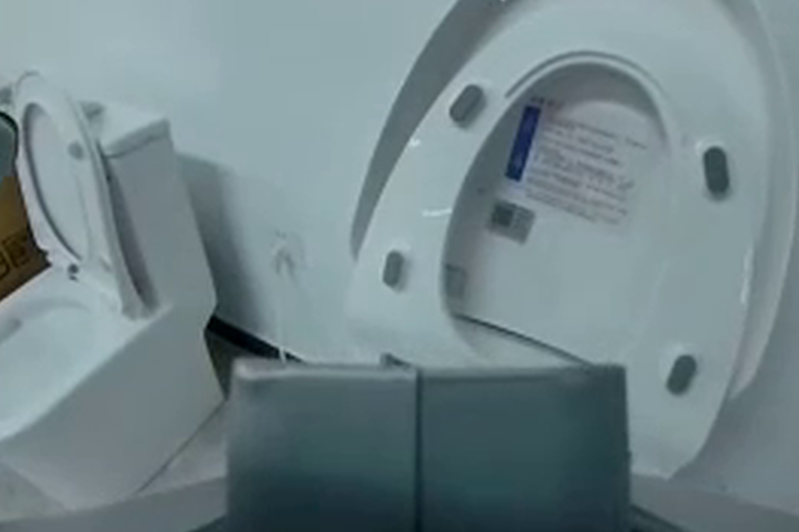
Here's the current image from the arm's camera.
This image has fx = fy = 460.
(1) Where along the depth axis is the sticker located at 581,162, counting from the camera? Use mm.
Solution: 441 millimetres.
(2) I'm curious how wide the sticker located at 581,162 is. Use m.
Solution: 0.123 metres.
